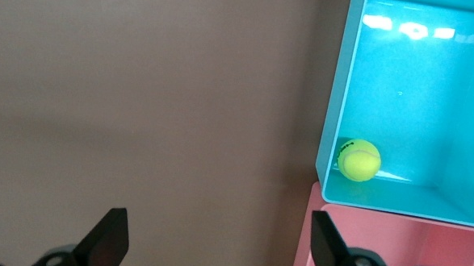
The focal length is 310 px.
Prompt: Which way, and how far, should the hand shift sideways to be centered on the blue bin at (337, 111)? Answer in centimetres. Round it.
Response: 15 cm to the right.

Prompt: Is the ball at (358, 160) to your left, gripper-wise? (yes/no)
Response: No.

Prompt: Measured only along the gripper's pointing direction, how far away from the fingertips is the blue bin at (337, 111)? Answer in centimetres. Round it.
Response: 29 cm.

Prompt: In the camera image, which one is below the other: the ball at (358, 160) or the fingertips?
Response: The fingertips.

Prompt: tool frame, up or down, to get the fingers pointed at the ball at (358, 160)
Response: Down.

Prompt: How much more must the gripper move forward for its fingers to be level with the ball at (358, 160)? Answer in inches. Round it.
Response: 12 in.

